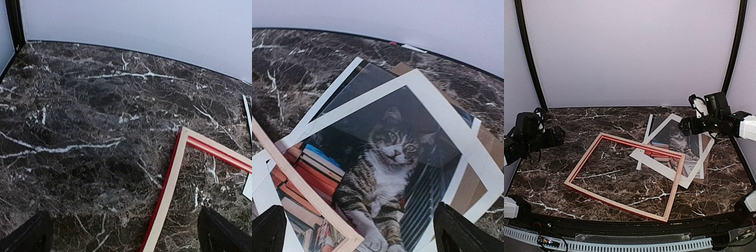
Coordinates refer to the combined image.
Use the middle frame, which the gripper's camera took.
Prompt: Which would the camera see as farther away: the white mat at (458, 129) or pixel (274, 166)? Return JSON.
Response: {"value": "white mat at (458, 129)"}

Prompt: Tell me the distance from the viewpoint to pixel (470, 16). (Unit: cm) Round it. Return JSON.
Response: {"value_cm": 31}

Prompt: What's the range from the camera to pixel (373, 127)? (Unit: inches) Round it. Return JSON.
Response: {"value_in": 12}

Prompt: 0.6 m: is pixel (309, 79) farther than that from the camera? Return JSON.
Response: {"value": false}

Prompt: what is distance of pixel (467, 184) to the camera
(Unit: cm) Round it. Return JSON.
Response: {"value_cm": 27}

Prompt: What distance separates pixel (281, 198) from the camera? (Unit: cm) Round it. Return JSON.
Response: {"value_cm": 25}

